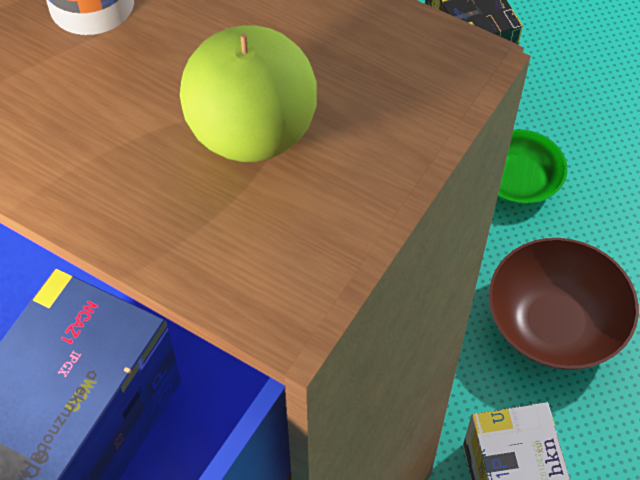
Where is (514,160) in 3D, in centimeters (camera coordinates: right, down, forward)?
(21.3, -8.7, 121.5)

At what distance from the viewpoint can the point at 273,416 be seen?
0.49 metres

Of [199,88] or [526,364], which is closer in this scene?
[199,88]

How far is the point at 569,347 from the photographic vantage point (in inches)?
43.10

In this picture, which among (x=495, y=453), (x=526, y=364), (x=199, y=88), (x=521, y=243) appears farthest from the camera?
(x=521, y=243)

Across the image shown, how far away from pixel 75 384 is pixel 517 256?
67.4 centimetres

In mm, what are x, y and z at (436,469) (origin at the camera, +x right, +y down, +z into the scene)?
(108, 214, 1033)

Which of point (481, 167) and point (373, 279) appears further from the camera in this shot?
point (481, 167)

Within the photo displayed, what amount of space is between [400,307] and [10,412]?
0.622ft

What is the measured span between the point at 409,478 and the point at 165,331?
0.41 metres

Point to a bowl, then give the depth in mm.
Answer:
(532, 168), 1209 mm

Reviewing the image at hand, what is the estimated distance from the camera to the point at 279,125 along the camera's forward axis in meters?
0.47

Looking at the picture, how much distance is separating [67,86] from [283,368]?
0.594 feet

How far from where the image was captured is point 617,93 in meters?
1.27

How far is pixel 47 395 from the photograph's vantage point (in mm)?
516

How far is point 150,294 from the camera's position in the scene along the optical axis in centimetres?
46.8

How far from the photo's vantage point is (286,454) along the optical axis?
0.55 m

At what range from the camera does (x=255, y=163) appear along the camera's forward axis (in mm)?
504
